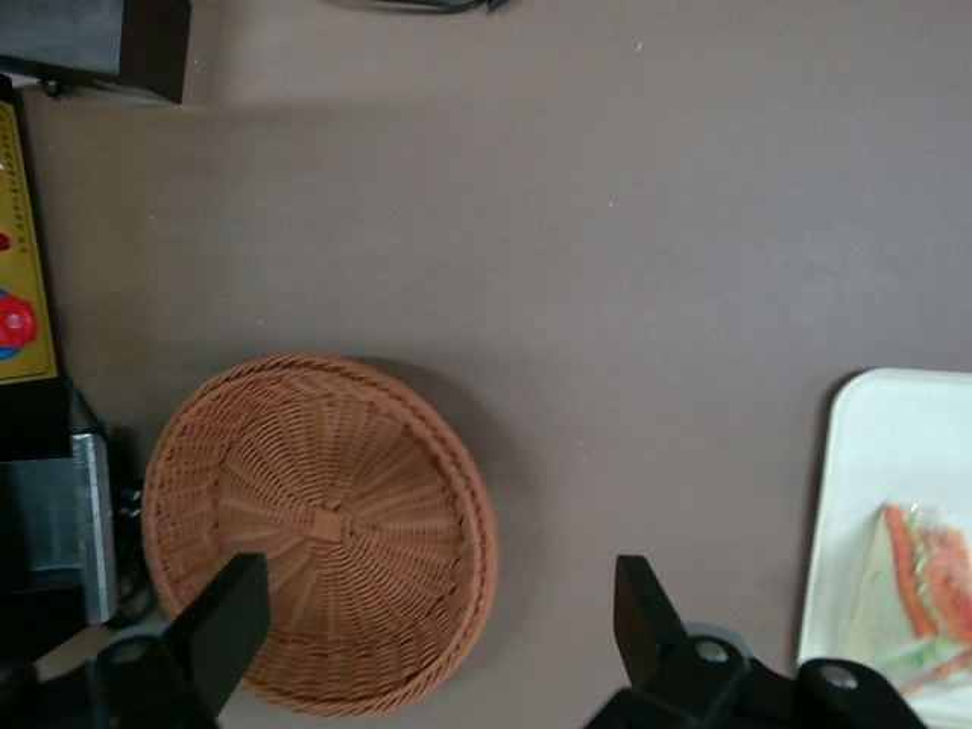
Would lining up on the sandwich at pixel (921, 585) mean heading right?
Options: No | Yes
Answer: Yes
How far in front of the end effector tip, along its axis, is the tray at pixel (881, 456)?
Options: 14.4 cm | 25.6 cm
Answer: 25.6 cm
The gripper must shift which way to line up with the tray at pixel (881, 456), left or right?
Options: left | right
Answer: right
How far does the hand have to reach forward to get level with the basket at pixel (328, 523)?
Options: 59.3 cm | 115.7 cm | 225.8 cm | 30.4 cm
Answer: 30.4 cm
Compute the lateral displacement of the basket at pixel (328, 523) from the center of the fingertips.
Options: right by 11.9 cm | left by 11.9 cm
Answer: left by 11.9 cm
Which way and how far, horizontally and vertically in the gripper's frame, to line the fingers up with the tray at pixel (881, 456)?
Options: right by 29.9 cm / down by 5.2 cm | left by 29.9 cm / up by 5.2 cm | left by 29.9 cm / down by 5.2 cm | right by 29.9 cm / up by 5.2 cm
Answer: right by 29.9 cm / down by 5.2 cm
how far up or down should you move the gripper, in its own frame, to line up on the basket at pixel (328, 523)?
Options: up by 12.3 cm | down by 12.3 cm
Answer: down by 12.3 cm
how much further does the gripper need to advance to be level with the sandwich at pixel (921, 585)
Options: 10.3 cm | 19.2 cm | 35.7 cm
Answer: 19.2 cm
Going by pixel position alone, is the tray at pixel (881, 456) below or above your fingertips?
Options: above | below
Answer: above
